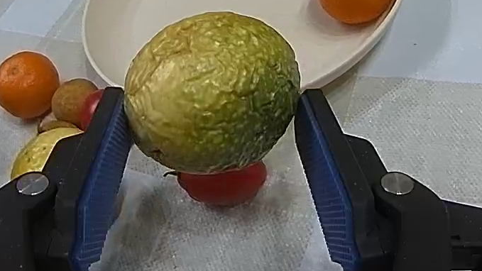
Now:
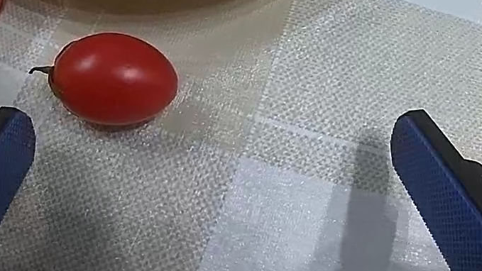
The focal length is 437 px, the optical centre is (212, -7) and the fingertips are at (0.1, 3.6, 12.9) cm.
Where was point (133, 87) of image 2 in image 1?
[234, 177]
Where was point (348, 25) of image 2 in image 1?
[393, 110]
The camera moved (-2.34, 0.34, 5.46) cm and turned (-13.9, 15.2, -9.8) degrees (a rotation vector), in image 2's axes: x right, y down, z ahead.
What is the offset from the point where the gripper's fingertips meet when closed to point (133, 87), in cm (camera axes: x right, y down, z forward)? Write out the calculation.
In image 1: (234, 177)
Lens distortion: significant, but it mostly cancels in the depth
Without the rotation = (234, 177) rotated by (13.9, -15.2, 9.8) degrees = (97, 56)
Disparity in x = 97 - 133 = -36 px
Pixels from centre = 97 - 212 = -115 px
Depth = (focal length · move right - pixels from centre · move ahead) / disparity = (437 · (-2.34) - (-115) · 5.46) / (-36) = (-1022.58 - (-627.9)) / (-36) = -394.68 / (-36) = 11.0 cm
Right of the camera = (x - centre x) · depth / focal length = (133 - 212) · 11.0 / 437 = -2.0 cm
Down from the camera = (y - centre y) · depth / focal length = (87 - (-7)) · 11.0 / 437 = 2.4 cm
From the fingertips = (right, down, depth) - fingertips = (-2.0, 2.4, 11.0) - (0.1, 3.6, 12.9) = (-2.1, -1.2, -1.9) cm
Between the fingers? maybe
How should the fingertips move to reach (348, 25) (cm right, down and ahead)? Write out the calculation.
In image 1: (393, 110)
Lens distortion: too large to triangulate
Depth by eye ≈ 14.7 cm
Right of the camera = (x - centre x) · depth / focal length = (348 - 212) · 14.7 / 437 = 4.6 cm
Down from the camera = (y - centre y) · depth / focal length = (25 - (-7)) · 14.7 / 437 = 1.1 cm
From the fingertips = (right, down, depth) - fingertips = (4.6, 1.1, 14.7) - (0.1, 3.6, 12.9) = (4.5, -2.5, 1.8) cm
Between the fingers? no
